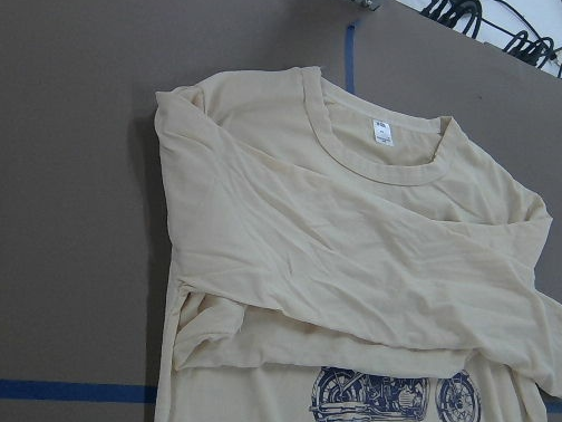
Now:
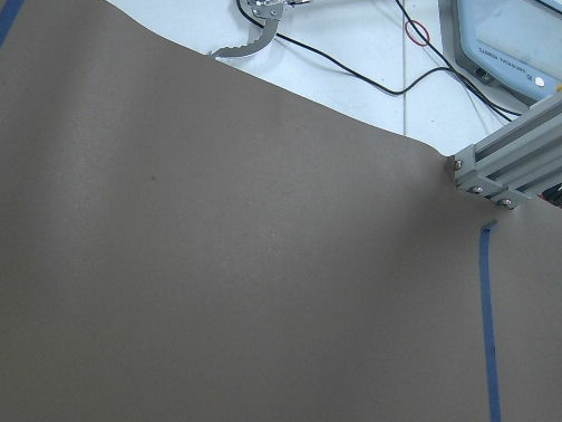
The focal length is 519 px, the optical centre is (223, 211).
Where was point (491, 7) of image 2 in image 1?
out of view
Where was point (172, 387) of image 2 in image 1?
[77, 135]
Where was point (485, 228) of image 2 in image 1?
[350, 25]
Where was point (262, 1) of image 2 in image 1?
out of view
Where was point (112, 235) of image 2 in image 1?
[10, 15]
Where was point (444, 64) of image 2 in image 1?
out of view
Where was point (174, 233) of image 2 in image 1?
[68, 17]
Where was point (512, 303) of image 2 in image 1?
[372, 85]
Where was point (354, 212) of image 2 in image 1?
[232, 7]
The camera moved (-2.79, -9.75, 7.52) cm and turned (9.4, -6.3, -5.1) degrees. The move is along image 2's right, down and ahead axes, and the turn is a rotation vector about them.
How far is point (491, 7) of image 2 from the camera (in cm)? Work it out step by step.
Same point in image 1: out of view, so can't triangulate
Depth by eye ≈ 73.9 cm
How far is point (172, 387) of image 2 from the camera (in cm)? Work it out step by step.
Same point in image 1: (77, 135)
Lens distortion: small
With the camera's turn undone = (77, 135) rotated by (-9.4, 6.3, 5.1) degrees = (142, 212)
Disparity in y = 212 - 387 = -175 px
Pixels from centre = 212 - 211 = 1 px
Depth = (focal length * move down - pixels from centre * move ahead) / disparity = (519 * (-9.75) - 1 * 7.52) / (-175) = (-5060.25 - 7.52) / (-175) = -5067.77 / (-175) = 29.0 cm
